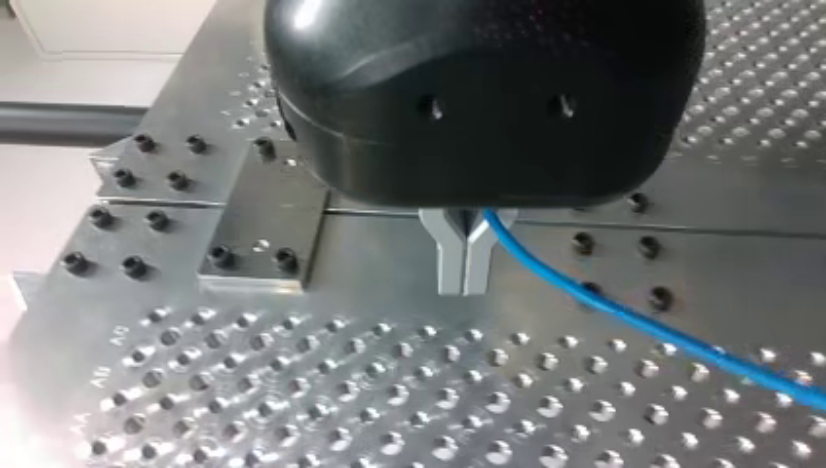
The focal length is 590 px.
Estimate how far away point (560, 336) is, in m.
0.253
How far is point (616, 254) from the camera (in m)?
0.282
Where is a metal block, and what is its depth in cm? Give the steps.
Pixel: (271, 219)
Edges: (227, 209), (318, 231)
Size in the image = √((318 − 227)² + (231 − 209)²) = 94 px
Physical size ≈ 4.9 cm
Distance from the camera = focal length × physical size / size in the image = 590 × 4.9 / 94 = 30.8 cm
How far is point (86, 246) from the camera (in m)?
0.292
